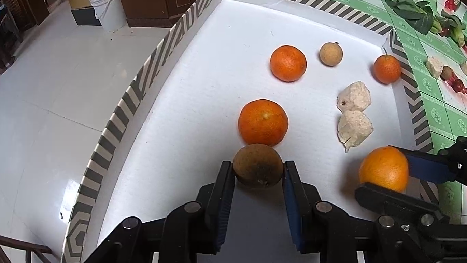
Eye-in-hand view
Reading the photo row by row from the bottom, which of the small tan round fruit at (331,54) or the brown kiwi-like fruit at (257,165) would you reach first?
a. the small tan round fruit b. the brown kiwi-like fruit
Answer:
b
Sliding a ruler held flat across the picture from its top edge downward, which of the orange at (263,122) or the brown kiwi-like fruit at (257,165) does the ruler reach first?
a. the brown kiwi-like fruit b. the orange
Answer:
b
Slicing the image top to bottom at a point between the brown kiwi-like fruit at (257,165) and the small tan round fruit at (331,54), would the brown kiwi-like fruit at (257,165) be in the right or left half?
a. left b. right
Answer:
a
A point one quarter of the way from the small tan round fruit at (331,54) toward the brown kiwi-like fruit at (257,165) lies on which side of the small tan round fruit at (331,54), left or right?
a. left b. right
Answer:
a
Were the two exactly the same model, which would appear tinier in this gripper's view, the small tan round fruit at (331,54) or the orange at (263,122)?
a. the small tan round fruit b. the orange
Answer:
a
